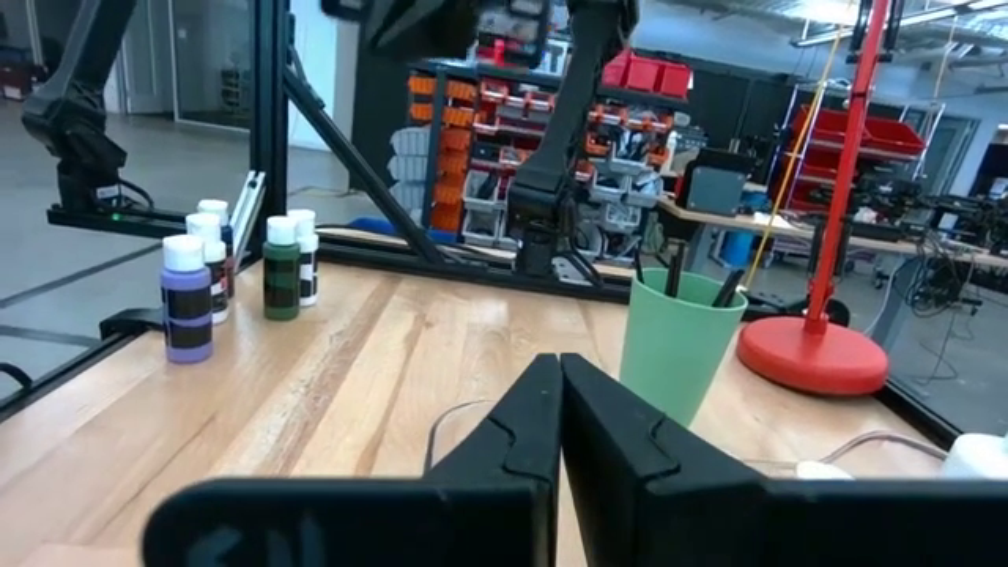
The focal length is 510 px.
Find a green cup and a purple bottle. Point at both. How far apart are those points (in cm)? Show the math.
Green cup: pixel (681, 331), depth ~ 36.2 cm
Purple bottle: pixel (183, 274), depth ~ 38.0 cm
Gap across the image ~ 36.8 cm
Depth gap = 38.0 - 36.2 = 1.8 cm
Total distance = sqrt(gap across the image**2 + depth gap**2) = sqrt(36.8**2 + 1.8**2) = 36.8 cm
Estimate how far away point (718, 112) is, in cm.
430.2
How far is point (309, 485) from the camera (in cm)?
3.5
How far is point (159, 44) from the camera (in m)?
4.31
